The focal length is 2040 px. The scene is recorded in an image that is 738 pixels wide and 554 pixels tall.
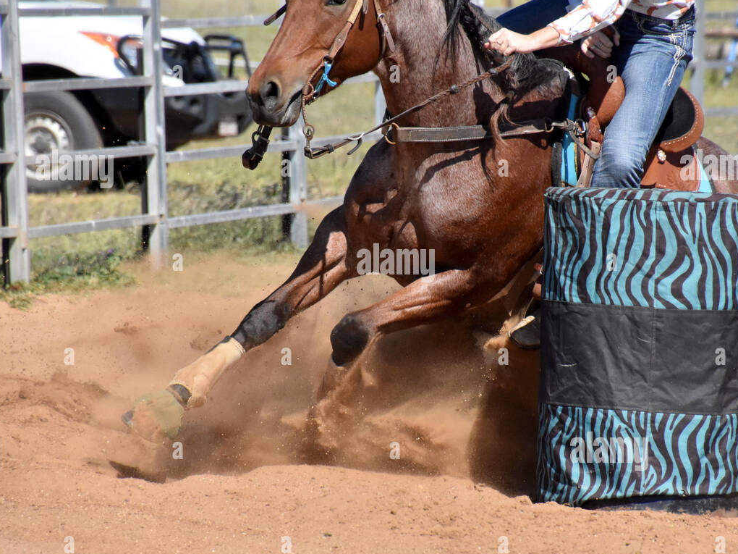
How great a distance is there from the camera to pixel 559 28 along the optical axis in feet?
25.2

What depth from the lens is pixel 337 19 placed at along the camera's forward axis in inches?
306

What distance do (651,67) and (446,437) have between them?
2390mm

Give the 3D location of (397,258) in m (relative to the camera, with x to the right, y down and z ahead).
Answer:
(0.12, -0.08, 8.77)

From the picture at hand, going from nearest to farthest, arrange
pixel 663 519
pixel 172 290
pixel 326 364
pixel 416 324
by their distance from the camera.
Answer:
pixel 663 519 < pixel 416 324 < pixel 326 364 < pixel 172 290

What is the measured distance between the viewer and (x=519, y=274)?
910 cm

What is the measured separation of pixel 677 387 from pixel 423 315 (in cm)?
152

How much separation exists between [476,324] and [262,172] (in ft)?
38.5

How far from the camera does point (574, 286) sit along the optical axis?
24.9 ft

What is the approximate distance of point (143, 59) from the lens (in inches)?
604

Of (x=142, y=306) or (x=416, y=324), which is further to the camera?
(x=142, y=306)

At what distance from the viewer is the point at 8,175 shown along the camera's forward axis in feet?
45.3

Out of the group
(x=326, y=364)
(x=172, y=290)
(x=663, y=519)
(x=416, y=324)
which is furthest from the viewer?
(x=172, y=290)

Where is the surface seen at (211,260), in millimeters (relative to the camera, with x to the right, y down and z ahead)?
(-1199, -127, 15589)

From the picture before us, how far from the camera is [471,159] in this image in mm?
8516

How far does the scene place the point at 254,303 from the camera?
43.2 feet

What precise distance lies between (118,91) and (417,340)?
8.92 metres

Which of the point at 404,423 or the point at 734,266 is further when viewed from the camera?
the point at 404,423

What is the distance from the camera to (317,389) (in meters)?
10.2

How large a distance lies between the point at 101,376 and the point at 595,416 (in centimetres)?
407

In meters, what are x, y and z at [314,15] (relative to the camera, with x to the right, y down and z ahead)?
(-0.21, -0.99, 7.73)

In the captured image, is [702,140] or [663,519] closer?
[663,519]

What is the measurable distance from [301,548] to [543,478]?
139 centimetres
